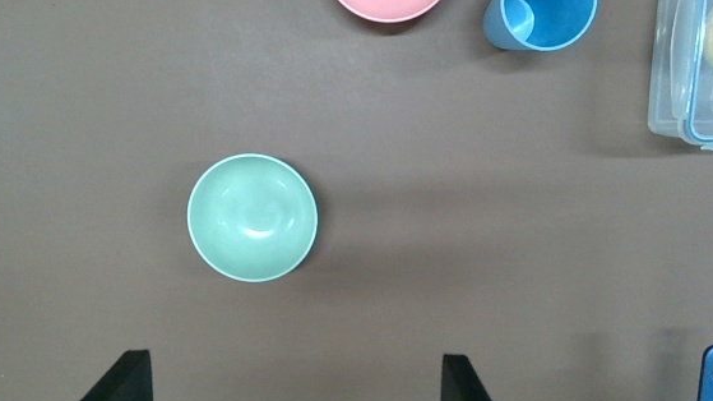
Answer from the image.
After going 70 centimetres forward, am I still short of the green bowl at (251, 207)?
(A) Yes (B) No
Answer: B
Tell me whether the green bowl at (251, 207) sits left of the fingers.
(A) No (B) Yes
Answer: B
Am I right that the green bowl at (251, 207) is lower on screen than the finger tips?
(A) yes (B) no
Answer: B
